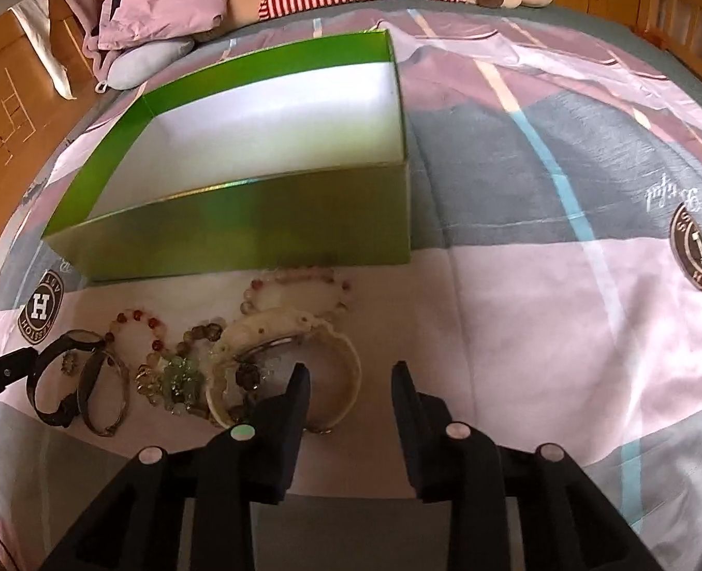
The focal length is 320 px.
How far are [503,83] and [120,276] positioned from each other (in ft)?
1.246

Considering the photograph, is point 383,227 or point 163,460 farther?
point 383,227

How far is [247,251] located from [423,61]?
0.919ft

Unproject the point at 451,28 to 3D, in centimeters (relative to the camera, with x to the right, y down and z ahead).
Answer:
(16.6, -42.9, 38.4)

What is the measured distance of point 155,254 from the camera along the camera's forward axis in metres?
0.178

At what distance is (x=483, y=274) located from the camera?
16.8 centimetres

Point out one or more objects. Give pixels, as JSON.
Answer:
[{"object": "metal bangle", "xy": [105, 395]}, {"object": "cream bangle", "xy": [341, 362]}, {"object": "pale pink bead bracelet", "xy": [300, 291]}, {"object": "black watch", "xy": [59, 374]}]

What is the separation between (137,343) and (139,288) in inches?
1.84

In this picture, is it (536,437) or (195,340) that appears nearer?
(536,437)

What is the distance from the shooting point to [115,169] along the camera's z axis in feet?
0.778

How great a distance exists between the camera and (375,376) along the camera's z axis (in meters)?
0.151

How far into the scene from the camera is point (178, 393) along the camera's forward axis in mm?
147

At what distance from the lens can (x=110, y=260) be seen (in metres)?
0.186

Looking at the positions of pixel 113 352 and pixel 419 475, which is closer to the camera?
pixel 419 475

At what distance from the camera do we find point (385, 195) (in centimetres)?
13.1

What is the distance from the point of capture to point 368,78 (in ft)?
0.839

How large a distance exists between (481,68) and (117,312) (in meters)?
0.389

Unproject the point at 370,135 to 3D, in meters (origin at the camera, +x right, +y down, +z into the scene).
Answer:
(0.016, -0.124, 0.243)
